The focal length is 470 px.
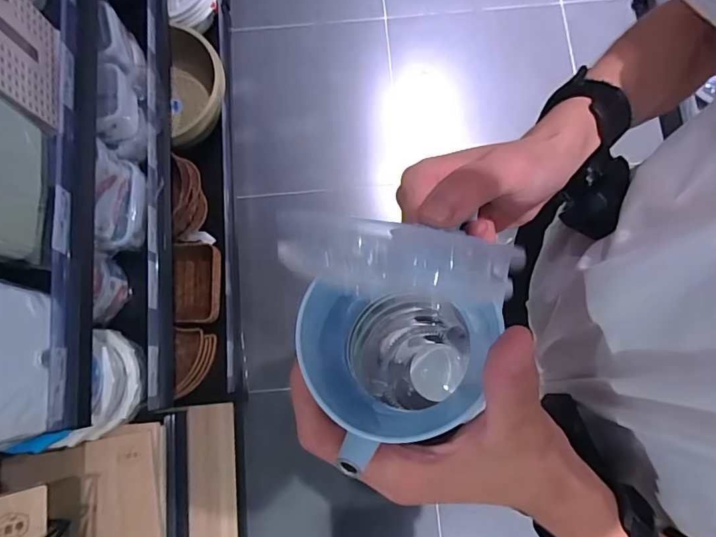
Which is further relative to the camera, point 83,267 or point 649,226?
point 83,267

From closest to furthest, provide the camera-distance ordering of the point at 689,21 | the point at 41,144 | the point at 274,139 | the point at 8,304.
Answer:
the point at 689,21, the point at 8,304, the point at 41,144, the point at 274,139

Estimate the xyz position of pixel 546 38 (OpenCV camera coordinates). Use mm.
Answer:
(650, -791, 1617)

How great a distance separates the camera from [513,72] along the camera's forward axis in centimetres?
166.7

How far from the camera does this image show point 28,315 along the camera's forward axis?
1.991 feet

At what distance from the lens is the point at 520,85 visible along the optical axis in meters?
1.678

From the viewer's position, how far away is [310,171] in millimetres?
1584

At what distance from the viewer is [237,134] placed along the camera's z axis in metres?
1.480

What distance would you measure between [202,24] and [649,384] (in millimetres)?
1467

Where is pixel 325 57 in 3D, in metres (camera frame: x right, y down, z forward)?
(-0.109, -0.710, 1.585)

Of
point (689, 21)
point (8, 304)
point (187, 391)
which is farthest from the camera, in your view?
point (187, 391)

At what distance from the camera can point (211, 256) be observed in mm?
1221

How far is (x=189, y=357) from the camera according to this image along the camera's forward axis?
1.165 metres

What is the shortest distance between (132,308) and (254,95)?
85.9 centimetres

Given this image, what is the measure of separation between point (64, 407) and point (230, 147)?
99.9 centimetres

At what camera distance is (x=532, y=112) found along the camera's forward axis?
1690 mm

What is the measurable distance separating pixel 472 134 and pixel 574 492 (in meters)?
1.656

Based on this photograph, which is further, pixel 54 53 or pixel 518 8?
pixel 518 8

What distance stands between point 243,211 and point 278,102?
39.7 cm

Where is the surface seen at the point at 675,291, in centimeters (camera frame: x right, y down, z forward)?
(15.6, 1.1, 22.8)

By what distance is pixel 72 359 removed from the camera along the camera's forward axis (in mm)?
656

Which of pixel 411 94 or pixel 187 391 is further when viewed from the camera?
pixel 411 94

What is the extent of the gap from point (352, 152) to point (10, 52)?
114.2cm
